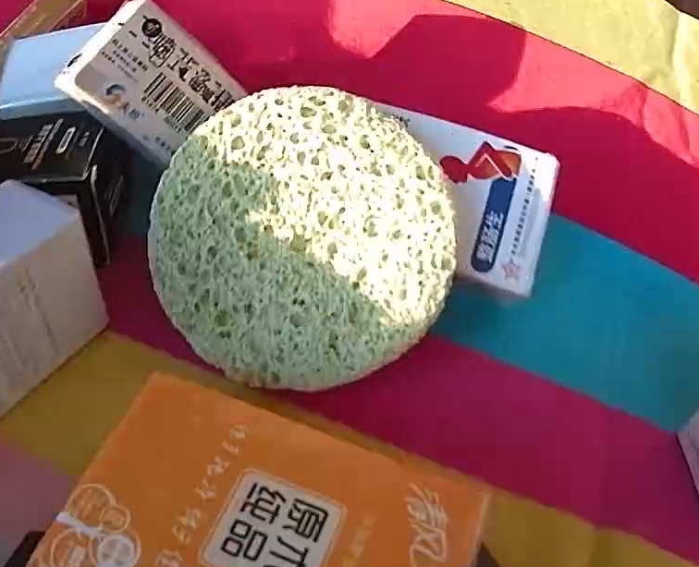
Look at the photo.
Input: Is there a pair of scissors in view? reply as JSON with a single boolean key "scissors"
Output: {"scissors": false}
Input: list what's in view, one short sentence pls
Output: There's a round pale green sponge, an orange pack with Chinese text, and several white, black and light blue boxes.
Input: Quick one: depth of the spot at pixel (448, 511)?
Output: 10.0 centimetres
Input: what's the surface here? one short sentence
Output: It's a cloth with wide pink, teal and yellow stripes, partly in sunlight.
